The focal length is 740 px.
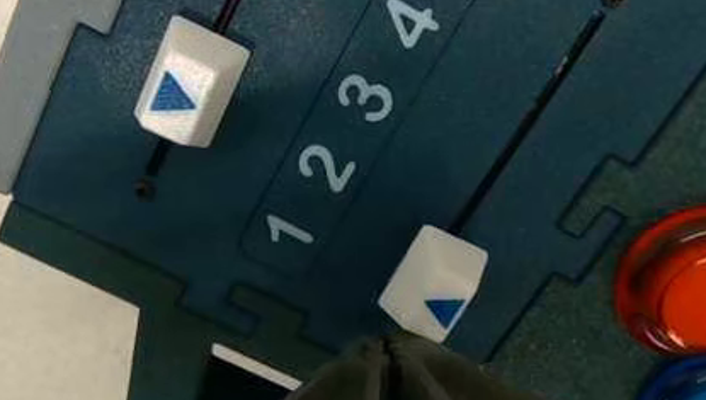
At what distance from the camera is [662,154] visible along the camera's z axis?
138mm

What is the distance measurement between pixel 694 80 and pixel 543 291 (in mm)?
48

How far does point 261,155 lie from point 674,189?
7.8 centimetres

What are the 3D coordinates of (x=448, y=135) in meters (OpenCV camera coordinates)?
(0.017, -0.012, 0.136)

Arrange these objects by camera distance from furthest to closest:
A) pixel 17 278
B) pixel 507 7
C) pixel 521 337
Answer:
pixel 17 278 → pixel 521 337 → pixel 507 7

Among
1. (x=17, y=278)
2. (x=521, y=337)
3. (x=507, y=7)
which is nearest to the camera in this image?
(x=507, y=7)

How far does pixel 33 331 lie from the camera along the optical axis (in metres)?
0.253

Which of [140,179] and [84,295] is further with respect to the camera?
[84,295]

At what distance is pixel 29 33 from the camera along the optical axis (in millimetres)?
128

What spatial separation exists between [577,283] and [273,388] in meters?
0.078

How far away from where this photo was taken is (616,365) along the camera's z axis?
0.156 m

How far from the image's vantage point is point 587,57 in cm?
13.2

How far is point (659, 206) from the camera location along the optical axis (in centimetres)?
14.2

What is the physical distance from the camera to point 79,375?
0.853 ft

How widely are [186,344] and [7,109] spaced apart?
0.058 meters

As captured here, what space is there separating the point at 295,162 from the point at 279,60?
1.9cm

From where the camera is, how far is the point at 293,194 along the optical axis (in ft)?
0.459

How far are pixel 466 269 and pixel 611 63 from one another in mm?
45

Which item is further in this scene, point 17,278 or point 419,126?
point 17,278

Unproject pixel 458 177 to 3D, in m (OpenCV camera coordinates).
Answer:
(0.020, -0.004, 0.140)

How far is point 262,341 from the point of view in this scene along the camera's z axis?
0.152 metres

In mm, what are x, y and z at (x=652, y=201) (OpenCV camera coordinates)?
(57, 0, 142)
